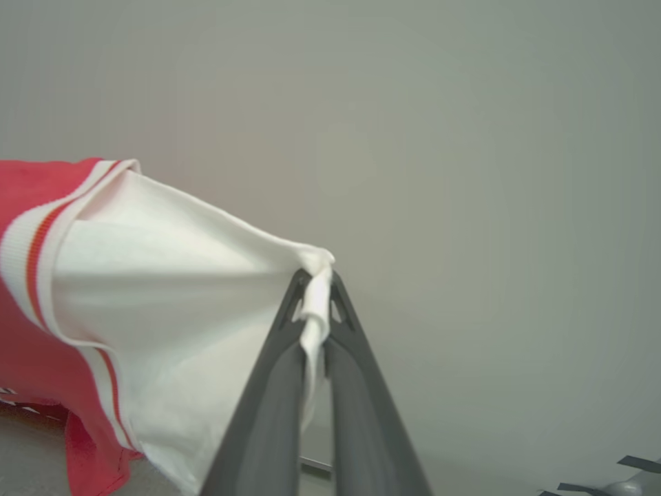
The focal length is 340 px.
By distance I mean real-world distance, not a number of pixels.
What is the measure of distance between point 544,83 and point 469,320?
0.707 feet

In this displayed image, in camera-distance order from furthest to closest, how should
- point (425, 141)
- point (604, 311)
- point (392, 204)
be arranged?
point (604, 311) > point (392, 204) > point (425, 141)

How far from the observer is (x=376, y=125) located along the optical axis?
257 mm

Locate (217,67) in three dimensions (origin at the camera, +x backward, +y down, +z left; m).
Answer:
(-0.245, -0.136, 0.085)

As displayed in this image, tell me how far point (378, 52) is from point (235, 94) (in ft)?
0.360

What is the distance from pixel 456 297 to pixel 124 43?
1.169ft

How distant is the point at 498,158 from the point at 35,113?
0.395 m

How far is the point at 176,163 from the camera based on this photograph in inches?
11.31

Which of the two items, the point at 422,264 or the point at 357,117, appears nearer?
the point at 357,117

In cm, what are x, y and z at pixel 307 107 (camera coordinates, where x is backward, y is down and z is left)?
(-25.5, -10.7, 1.8)

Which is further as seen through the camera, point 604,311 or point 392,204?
point 604,311

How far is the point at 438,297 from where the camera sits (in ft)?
1.095

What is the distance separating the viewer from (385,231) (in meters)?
0.301

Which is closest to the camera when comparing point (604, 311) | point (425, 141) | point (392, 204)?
point (425, 141)

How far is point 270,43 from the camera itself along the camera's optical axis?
0.769 ft

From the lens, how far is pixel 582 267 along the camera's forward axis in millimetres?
301

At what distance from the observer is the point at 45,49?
0.248m

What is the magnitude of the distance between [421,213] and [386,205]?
29 millimetres

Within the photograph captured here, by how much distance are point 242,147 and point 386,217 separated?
0.135 metres

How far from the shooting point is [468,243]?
11.77 inches

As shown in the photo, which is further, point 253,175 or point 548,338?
point 548,338

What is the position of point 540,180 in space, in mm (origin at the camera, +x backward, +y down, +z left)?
(-267, -52, -160)

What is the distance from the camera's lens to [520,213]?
0.923 ft
